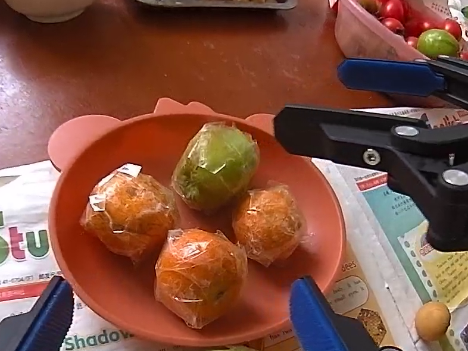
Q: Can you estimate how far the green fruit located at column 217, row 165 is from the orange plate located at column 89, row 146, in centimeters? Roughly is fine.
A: Straight line: 7 centimeters.
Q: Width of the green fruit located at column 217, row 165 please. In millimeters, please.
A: Around 37 millimeters across.
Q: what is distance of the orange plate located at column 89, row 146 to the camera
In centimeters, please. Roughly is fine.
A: Looks like 19 centimeters.
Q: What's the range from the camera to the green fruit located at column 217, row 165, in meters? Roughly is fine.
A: Around 0.18 meters.
